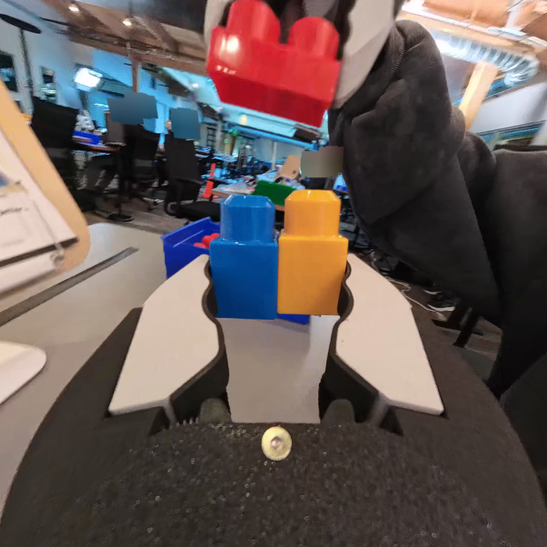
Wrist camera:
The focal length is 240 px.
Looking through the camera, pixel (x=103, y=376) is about 6.7 cm away.
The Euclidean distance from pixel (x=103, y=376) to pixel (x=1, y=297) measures 20.9 cm.
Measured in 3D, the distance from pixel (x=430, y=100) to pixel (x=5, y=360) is 51.9 cm.
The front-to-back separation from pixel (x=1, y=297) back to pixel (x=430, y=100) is 5.0 cm.
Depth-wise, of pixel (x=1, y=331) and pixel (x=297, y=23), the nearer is pixel (x=297, y=23).
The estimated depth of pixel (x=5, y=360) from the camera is 26.8 cm.
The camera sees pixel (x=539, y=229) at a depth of 29.8 cm.
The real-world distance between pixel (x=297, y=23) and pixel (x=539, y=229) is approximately 37.6 cm.
